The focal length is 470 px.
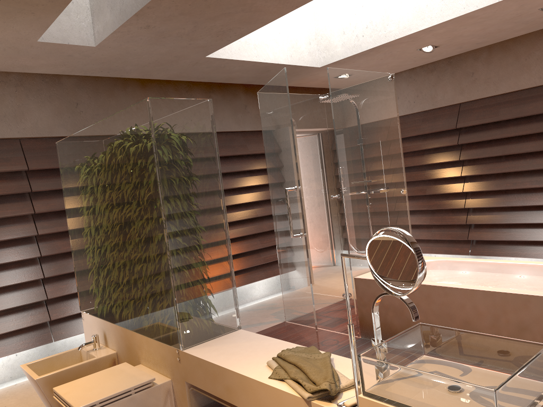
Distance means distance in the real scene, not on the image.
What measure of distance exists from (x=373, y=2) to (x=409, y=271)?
3858mm

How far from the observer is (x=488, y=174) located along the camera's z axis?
5304mm

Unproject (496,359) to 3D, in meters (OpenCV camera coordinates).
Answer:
(0.68, 0.47, 1.42)

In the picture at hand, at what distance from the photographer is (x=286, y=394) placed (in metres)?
1.67

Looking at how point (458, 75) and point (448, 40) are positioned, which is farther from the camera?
point (458, 75)

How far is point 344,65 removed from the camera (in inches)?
201

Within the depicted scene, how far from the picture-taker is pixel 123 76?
4.41m

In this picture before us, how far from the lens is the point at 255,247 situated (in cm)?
560

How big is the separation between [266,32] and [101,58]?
1.62 meters

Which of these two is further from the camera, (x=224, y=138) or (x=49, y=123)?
(x=224, y=138)

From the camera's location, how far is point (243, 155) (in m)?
5.67

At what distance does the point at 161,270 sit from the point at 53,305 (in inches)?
95.4

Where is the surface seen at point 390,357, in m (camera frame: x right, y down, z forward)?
(0.38, 0.49, 1.49)

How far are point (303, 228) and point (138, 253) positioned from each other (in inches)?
59.3

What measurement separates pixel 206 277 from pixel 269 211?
3480 millimetres

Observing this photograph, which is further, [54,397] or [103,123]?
[103,123]

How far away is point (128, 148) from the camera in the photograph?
2400 mm

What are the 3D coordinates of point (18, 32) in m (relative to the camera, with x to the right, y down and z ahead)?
(-1.62, -1.10, 3.01)

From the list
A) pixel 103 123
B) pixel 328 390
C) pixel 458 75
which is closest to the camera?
pixel 328 390

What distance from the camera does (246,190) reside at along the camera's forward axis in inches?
222

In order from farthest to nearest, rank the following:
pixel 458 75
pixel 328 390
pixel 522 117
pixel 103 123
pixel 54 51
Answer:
pixel 458 75 → pixel 522 117 → pixel 54 51 → pixel 103 123 → pixel 328 390

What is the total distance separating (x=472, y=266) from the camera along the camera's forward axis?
388cm

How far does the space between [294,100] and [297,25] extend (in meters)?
0.82
